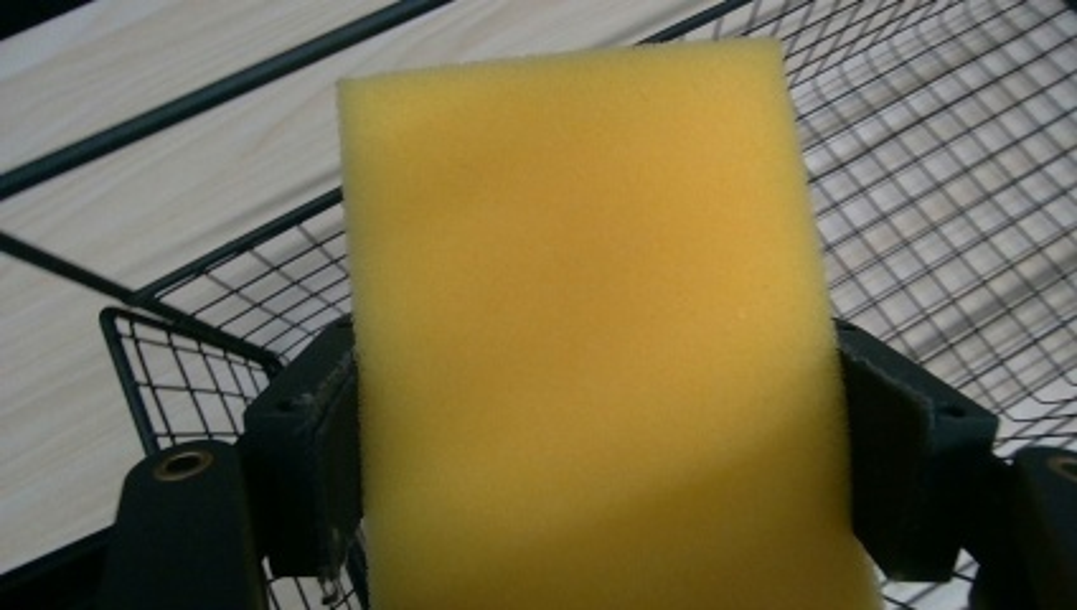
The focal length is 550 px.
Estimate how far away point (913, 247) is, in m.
0.205
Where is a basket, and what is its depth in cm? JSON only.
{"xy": [933, 82], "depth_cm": 22.3}
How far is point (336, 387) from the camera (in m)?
0.074
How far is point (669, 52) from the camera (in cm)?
8.1
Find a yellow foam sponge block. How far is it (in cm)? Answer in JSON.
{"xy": [603, 415], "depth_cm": 7.7}
